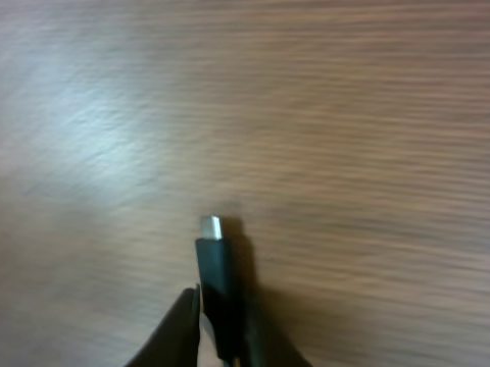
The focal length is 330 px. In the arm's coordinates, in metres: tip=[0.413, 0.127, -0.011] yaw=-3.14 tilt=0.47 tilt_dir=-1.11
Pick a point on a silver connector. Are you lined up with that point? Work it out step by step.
Silver connector: pixel (210, 222)
Spot straight below the gripper: (219, 304)
Gap right in the image ~ -0.004 m
Gap up in the image ~ 0.023 m
Image right, in the arm's axes = (cos(yaw), sin(yaw)) = (cos(-3.14), sin(-3.14)) = (-1.000, -0.002)
Image up, in the arm's axes = (-sin(yaw), cos(yaw)) = (0.002, -1.000)
Move = gap right * image right + gap up * image up = -0.004 * (-1.000, -0.002) + 0.023 * (0.002, -1.000) = (0.004, -0.023) m
New position = tip + move = (0.413, 0.127) + (0.004, -0.023) = (0.417, 0.104) m
Distance to move = sqrt(0.004**2 + (-0.023)**2) = 0.023 m
Lined up (within 0.02 m)? 0.023 >= 0.02, so no
